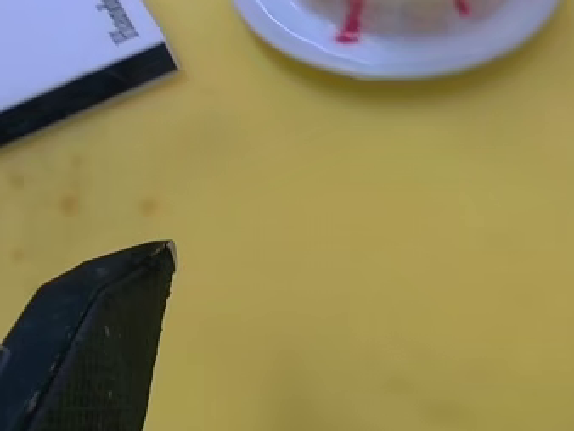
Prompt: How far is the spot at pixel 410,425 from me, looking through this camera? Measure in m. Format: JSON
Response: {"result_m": 0.140}

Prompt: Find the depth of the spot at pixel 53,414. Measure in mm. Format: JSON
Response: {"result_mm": 65}

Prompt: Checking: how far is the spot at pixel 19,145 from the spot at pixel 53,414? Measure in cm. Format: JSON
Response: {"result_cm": 15.9}

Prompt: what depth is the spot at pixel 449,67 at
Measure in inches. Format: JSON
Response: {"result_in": 8.0}

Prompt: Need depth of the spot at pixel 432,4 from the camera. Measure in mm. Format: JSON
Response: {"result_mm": 196}

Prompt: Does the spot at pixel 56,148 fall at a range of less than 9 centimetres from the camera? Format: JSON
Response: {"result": false}

